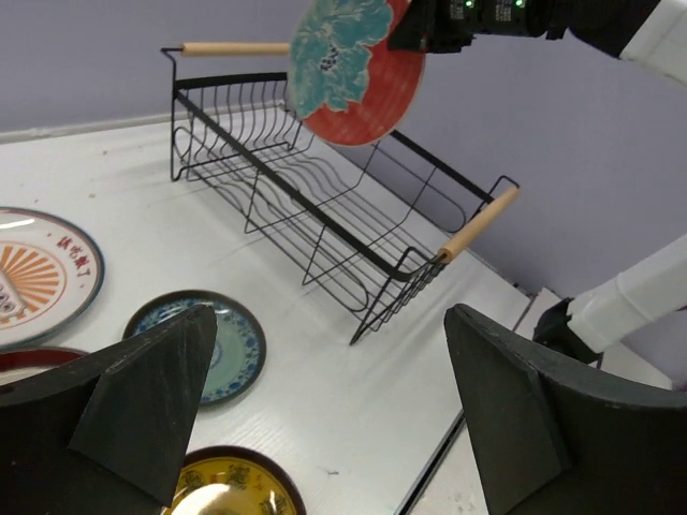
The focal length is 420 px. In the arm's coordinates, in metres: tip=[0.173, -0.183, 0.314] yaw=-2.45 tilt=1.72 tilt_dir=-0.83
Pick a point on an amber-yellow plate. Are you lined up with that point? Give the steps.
Amber-yellow plate: at (222, 480)
Going straight down, the gripper lands: below the picture
Offset right in the picture ≈ -0.001 m
Offset up in the picture ≈ 0.051 m
Picture right, in the arm's axes = (cos(yaw), sin(yaw)) = (cos(-2.45), sin(-2.45)) = (-0.770, -0.638)
Picture up, in the arm's axes = (-sin(yaw), cos(yaw)) = (0.638, -0.770)
Move = offset right × picture right + offset up × picture up = -0.001 × (-0.770, -0.638) + 0.051 × (0.638, -0.770) = (0.033, -0.039) m
Target = tip + move = (0.173, -0.183) + (0.033, -0.039) = (0.206, -0.222) m
Distance to move = √(0.033² + (-0.039)²) = 0.051 m
Lined up (within 0.02 m)? 0.051 ≥ 0.02, so no
